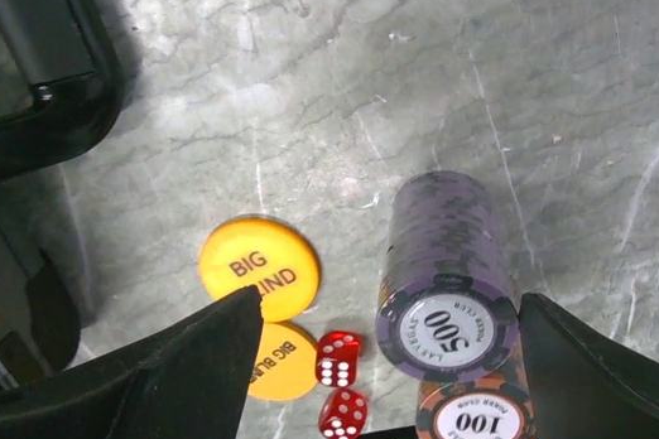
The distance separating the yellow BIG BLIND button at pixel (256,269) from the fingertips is 92 mm.
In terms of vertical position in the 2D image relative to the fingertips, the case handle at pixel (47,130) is further up.
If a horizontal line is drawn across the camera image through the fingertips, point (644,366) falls below it.
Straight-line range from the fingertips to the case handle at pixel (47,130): 122 mm.
